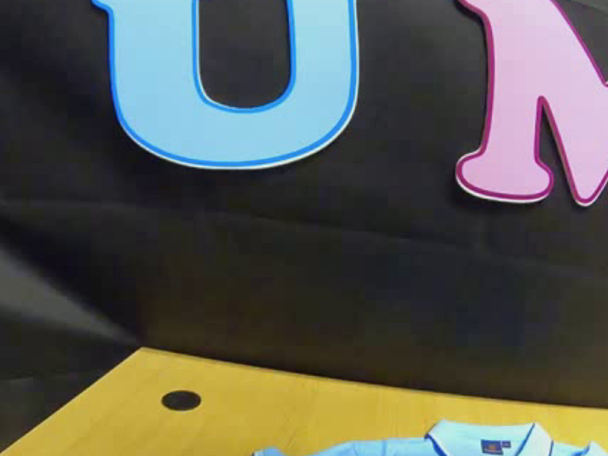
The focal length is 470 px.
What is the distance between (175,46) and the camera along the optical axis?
0.48 m

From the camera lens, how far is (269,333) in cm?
62.0

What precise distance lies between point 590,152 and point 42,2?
705mm

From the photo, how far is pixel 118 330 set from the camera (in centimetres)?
65.9

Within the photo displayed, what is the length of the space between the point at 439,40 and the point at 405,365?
1.532 ft

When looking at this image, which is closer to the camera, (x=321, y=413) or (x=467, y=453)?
(x=467, y=453)

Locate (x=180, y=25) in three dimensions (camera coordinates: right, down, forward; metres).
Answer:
(-0.127, -0.275, 0.477)

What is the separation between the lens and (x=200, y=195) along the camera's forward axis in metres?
0.53

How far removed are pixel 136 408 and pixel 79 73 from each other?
1.592 feet

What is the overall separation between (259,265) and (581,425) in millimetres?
521

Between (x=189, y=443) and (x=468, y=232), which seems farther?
(x=468, y=232)

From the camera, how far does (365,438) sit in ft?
1.58

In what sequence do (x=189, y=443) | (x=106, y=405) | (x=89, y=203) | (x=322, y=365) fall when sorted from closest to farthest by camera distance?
(x=189, y=443)
(x=106, y=405)
(x=89, y=203)
(x=322, y=365)

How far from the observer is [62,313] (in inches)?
24.16

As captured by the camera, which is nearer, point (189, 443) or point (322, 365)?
point (189, 443)

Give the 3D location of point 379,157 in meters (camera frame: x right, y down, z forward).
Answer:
(0.082, -0.088, 0.492)

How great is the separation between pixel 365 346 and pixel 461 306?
14.4cm

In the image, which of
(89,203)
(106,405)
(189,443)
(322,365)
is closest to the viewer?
(189,443)

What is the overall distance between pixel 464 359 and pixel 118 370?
0.49m

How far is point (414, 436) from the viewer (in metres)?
0.49

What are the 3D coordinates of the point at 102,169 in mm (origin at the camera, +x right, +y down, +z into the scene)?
(-243, -91, 533)

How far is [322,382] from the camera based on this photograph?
617 mm

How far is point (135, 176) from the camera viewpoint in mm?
533
